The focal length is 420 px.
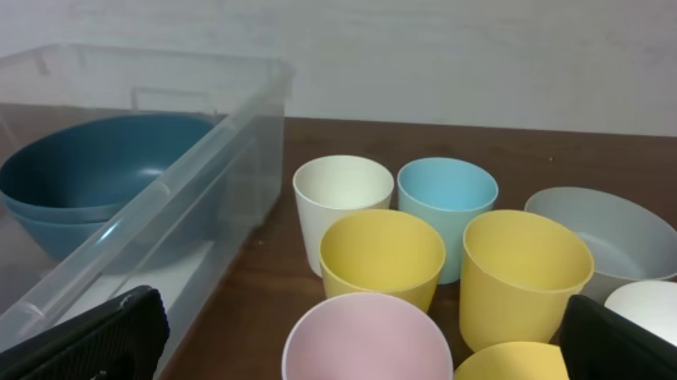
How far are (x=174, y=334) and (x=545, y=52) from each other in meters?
0.53

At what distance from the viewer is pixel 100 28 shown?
575 mm

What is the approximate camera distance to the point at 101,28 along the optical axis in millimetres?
575

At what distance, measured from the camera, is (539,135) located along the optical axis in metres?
0.57

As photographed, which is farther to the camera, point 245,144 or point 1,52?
point 1,52

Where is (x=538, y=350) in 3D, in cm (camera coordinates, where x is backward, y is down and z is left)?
(-23.0, 9.0, -11.3)

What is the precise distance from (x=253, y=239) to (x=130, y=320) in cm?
30.5

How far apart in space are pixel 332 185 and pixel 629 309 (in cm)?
23.0

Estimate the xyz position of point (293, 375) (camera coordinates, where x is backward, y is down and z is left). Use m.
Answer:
(-0.189, 0.083, 0.020)

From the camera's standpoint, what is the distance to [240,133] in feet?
0.92

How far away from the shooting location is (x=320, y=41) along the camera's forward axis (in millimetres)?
553

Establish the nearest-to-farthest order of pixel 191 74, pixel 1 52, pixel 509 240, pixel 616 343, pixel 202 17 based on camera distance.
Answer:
pixel 616 343
pixel 509 240
pixel 191 74
pixel 202 17
pixel 1 52

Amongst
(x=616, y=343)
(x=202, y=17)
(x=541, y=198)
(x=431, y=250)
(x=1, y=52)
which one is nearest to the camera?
(x=616, y=343)

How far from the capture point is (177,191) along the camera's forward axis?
204 mm

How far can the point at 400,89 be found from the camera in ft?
1.90

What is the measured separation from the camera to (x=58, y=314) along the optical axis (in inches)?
5.75

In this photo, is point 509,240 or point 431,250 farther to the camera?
point 509,240

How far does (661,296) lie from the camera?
0.27m

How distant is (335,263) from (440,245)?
69 millimetres

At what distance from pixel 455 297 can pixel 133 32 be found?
542 mm

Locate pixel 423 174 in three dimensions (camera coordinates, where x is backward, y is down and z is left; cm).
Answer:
(-34.6, -1.4, -7.2)

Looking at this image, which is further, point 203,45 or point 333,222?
point 203,45

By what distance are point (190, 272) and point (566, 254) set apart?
24.7cm
